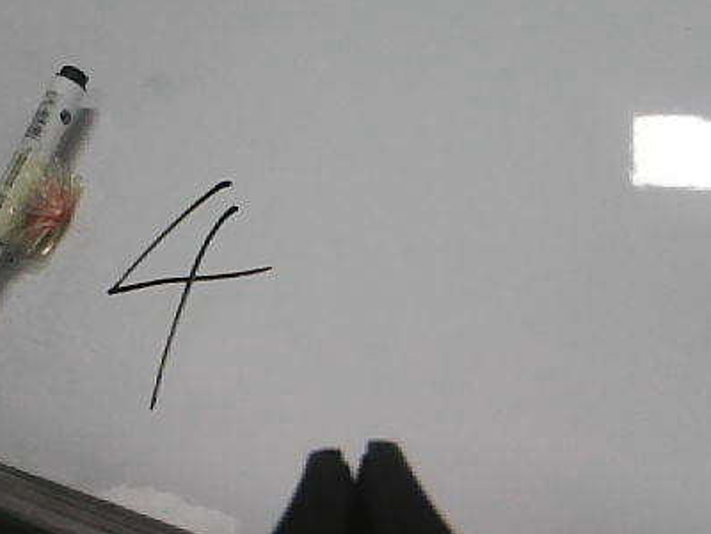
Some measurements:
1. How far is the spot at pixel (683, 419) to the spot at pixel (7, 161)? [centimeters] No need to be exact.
approximately 35cm
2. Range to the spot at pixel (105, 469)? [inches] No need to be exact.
approximately 14in
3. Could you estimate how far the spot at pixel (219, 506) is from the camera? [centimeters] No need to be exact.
approximately 34cm
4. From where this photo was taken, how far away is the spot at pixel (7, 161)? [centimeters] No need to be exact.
approximately 46cm
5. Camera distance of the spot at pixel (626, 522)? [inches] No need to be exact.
approximately 11in
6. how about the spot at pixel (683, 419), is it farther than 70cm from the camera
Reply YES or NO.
NO
